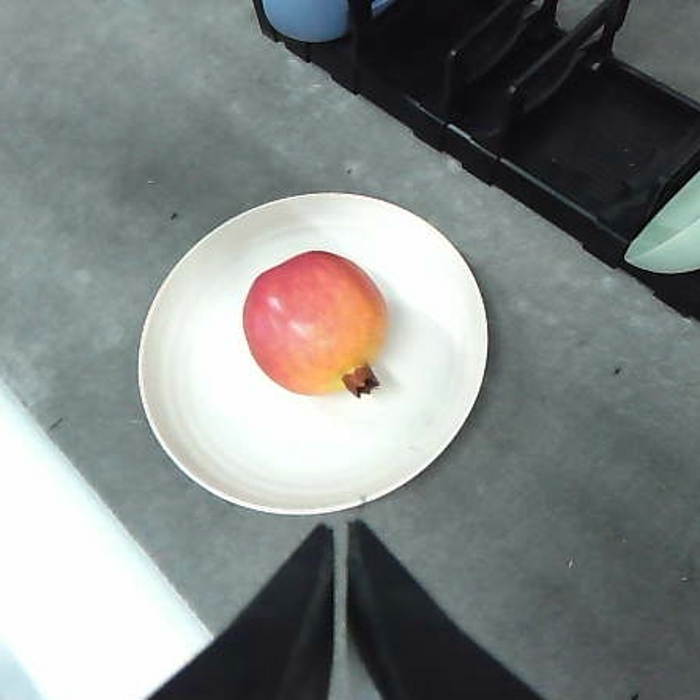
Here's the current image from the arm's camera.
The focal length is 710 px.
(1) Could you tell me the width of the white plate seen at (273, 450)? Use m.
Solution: 0.20
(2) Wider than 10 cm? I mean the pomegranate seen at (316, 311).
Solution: No.
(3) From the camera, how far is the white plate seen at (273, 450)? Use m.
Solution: 0.40
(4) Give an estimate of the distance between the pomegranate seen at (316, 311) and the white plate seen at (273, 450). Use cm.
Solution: 9
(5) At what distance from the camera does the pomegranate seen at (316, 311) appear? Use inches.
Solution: 14
